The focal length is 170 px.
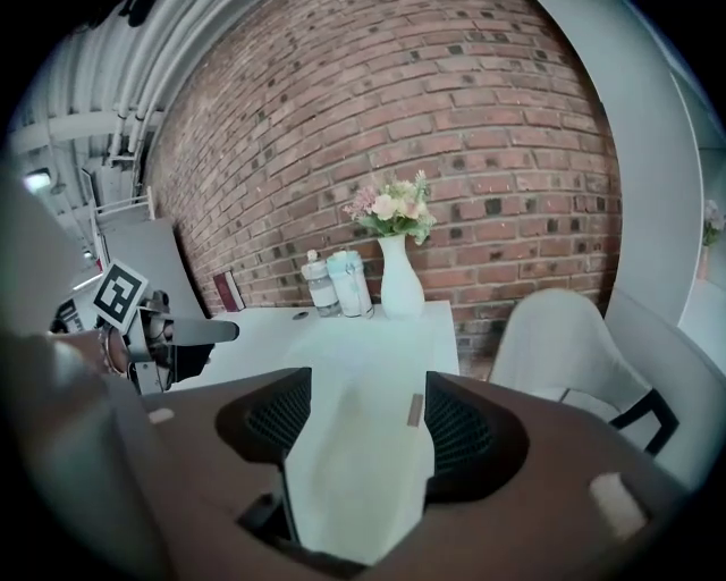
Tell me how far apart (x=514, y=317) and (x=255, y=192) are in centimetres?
86.8

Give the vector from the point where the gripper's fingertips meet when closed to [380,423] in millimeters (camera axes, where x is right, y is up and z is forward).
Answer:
(26, -125, 82)

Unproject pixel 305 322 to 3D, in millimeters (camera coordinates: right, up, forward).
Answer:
(-187, -111, 508)

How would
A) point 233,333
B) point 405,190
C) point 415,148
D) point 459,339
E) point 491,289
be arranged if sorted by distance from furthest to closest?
point 459,339 > point 491,289 > point 415,148 > point 405,190 > point 233,333

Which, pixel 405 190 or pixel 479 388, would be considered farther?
pixel 405 190

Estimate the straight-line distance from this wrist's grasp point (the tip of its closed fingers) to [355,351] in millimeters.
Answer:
243

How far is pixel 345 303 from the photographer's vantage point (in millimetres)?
420

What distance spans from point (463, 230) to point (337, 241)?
0.351 meters

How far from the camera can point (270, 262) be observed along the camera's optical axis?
0.631m

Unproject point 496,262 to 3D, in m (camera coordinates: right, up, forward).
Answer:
(0.340, 0.063, 0.384)

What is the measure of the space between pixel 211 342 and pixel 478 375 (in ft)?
2.474

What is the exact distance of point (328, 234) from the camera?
0.507 m

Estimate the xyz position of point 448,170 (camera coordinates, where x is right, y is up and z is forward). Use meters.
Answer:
(0.196, 0.277, 0.340)

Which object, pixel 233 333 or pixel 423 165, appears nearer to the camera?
pixel 233 333

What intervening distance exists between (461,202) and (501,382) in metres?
0.403

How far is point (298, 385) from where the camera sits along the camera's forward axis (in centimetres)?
8.0

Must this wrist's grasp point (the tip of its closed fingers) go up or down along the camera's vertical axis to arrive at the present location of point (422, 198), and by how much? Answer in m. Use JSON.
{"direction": "up", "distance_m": 0.221}

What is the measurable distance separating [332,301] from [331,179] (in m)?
0.346

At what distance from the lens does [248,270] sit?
0.698 meters

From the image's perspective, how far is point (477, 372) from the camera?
1.742 ft

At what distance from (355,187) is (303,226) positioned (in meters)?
0.212

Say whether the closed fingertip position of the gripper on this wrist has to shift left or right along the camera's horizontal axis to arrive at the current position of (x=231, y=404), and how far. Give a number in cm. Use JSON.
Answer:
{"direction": "left", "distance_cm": 3.8}

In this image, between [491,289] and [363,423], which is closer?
[363,423]

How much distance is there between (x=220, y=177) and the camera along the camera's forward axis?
0.553 m

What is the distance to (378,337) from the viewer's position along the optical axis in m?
0.360

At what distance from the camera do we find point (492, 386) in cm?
5.7

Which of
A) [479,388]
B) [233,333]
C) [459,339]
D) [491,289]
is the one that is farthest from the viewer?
[459,339]
